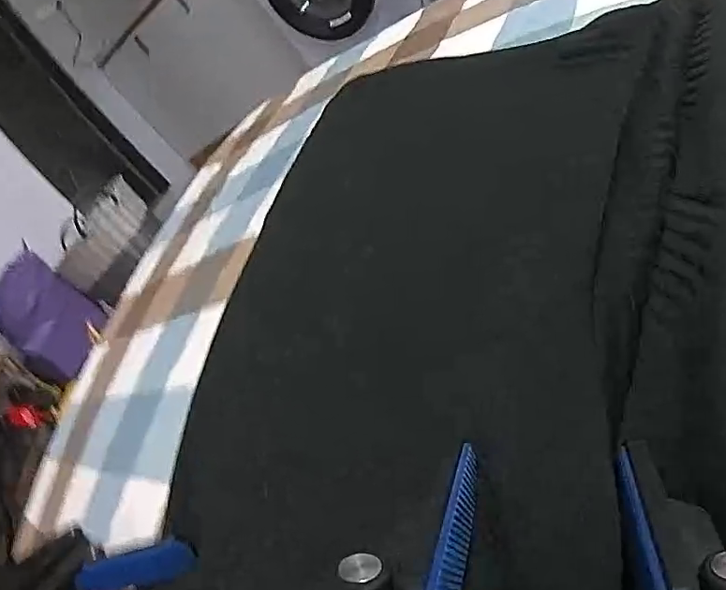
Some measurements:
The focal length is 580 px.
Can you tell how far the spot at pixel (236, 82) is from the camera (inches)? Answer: Close to 114.8 in.
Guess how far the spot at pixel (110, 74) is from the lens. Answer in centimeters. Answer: Roughly 315.3 cm from the viewpoint.
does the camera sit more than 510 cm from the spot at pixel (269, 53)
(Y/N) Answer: N
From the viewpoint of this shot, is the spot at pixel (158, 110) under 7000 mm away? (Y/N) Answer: Y
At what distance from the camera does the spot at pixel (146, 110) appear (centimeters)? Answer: Around 329.0 cm.
